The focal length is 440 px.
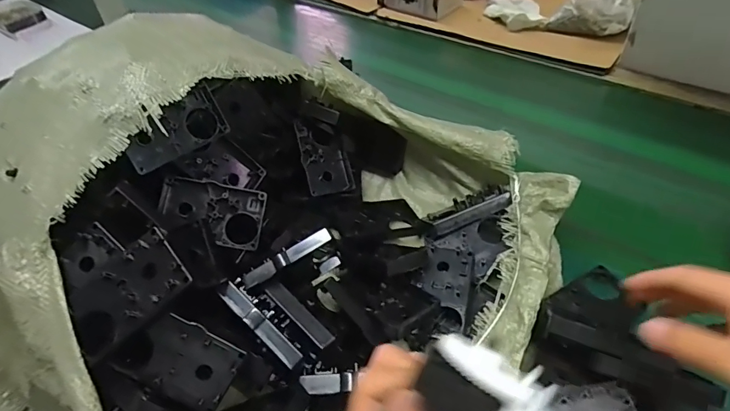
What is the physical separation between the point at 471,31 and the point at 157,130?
0.80 metres

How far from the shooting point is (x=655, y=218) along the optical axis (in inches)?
26.58

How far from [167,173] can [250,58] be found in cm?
16.6

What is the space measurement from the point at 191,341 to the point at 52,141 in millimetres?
236

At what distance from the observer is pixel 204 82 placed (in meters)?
0.45

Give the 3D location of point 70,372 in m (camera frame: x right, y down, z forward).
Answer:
(-0.215, 0.122, 0.313)

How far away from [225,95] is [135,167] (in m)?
0.13

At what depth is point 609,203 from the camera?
71.7 centimetres

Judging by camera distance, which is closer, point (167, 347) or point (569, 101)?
point (167, 347)

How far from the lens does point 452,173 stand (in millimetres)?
579

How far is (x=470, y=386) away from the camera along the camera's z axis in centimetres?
20.0

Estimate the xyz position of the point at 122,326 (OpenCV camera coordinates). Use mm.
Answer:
(-183, 91, 324)

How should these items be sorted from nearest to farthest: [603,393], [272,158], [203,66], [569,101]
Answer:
[603,393] → [203,66] → [272,158] → [569,101]

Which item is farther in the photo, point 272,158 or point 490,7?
point 490,7

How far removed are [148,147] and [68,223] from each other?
97 mm

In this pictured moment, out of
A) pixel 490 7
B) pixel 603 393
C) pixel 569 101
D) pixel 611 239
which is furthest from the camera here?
pixel 490 7

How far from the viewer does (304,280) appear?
433mm

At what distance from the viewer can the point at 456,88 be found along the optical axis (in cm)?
106.8

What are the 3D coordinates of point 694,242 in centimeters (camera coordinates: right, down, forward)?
(46.6, 5.2, 63.6)

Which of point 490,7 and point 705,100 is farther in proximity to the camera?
point 490,7

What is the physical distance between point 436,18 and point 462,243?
0.71 m

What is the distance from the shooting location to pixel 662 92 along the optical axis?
30.09 inches

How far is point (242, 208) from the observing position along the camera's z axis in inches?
18.07
